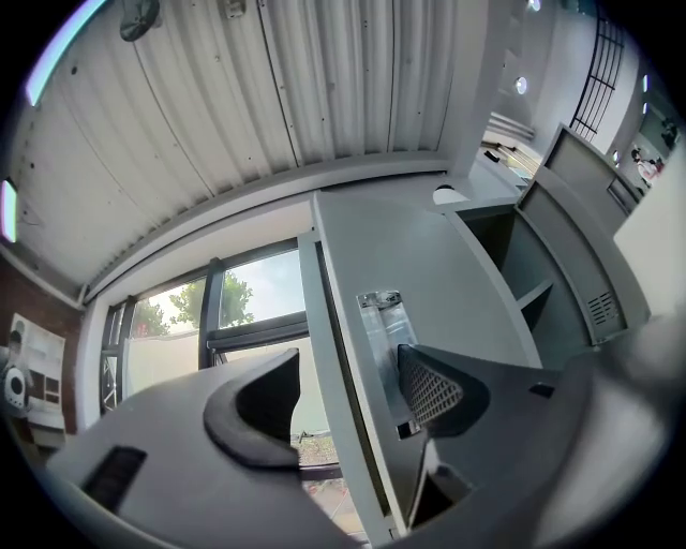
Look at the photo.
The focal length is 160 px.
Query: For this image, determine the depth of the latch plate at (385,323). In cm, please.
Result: approximately 12.9 cm
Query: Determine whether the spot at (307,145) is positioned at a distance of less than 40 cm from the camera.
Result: no
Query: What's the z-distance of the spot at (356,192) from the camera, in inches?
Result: approximately 42.3 in
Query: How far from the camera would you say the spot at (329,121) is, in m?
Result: approximately 0.855 m
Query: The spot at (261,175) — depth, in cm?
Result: approximately 103.6 cm
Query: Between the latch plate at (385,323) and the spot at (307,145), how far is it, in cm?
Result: approximately 129.2 cm
